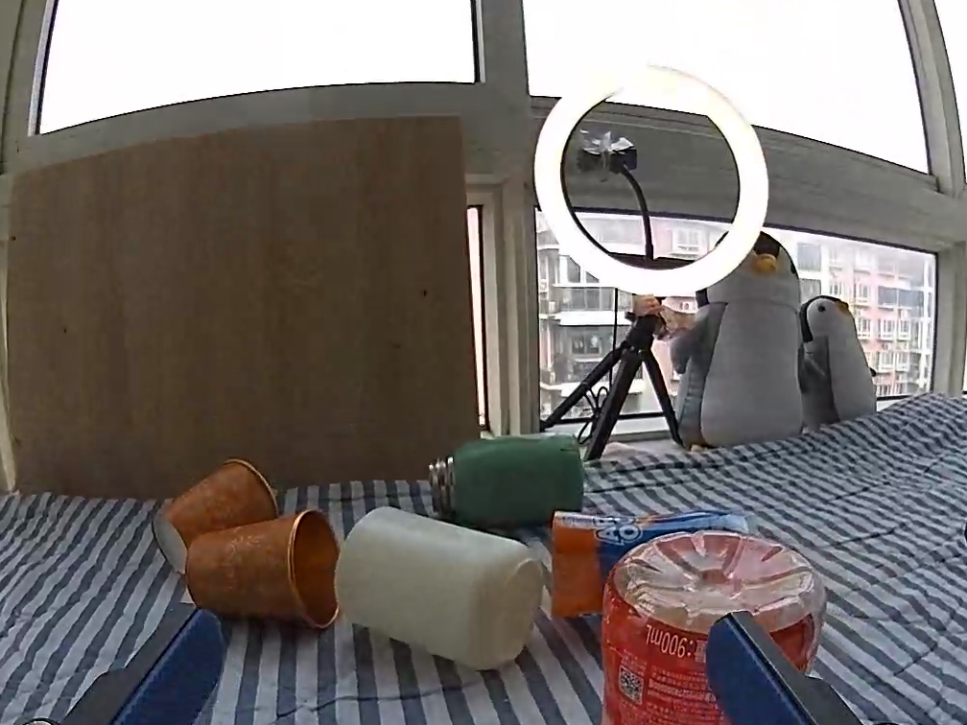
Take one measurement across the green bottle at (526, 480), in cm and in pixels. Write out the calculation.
True span ≈ 12.6 cm
Edge pixels: (432, 489), (583, 475)
Span in pixels = √((583 - 432)² + (489 - 475)²) = 152 px
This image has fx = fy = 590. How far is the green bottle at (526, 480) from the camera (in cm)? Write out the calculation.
Depth = focal length · true span / span in pixels = 590 · 12.6 / 152 = 48.9 cm
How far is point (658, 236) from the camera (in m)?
0.67
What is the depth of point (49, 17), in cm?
49.8
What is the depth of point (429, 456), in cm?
63.1
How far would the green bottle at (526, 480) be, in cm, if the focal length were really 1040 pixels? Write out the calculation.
Depth = focal length · true span / span in pixels = 1040 · 12.6 / 152 = 86.2 cm
